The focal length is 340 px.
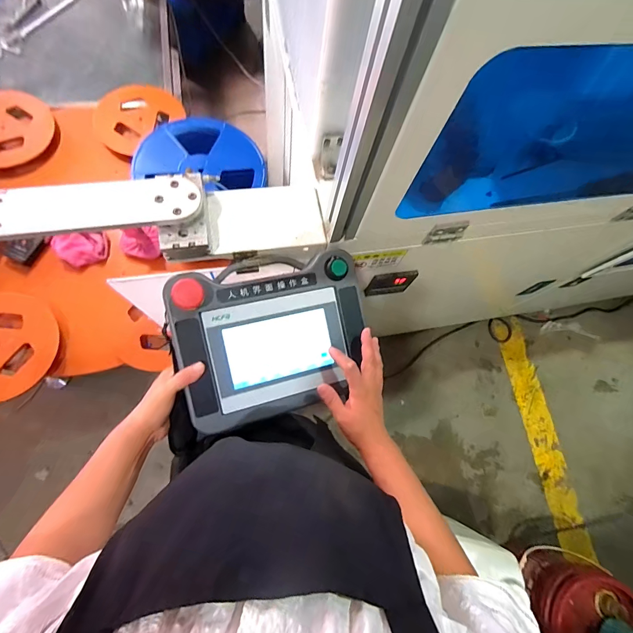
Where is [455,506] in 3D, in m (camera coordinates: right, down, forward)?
(0.539, 0.734, 1.315)

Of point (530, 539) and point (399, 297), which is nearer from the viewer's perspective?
point (399, 297)

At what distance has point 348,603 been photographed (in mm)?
232

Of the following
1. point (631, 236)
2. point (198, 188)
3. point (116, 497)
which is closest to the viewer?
point (116, 497)

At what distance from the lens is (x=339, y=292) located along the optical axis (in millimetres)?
529

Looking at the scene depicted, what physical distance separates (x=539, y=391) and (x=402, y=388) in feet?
1.921

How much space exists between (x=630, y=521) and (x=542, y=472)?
0.356 meters

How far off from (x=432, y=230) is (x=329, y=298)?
0.207 metres

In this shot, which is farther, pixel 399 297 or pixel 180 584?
pixel 399 297

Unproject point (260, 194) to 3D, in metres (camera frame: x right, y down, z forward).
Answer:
(-0.092, -0.199, 0.555)

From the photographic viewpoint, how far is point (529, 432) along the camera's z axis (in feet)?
4.513

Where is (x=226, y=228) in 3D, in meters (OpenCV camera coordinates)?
(-0.140, -0.137, 0.528)

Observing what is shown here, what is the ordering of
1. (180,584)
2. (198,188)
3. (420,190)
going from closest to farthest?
(180,584)
(198,188)
(420,190)

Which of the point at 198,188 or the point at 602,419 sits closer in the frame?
the point at 198,188

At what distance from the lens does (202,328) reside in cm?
47.0

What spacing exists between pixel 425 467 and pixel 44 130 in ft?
5.699

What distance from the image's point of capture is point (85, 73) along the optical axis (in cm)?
117.4

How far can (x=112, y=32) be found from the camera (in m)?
1.203

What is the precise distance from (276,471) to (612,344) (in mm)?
1755

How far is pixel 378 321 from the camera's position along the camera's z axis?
103.9cm

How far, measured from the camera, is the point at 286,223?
0.553m

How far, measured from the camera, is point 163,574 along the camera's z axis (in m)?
0.221

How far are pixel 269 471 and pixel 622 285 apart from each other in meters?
1.769
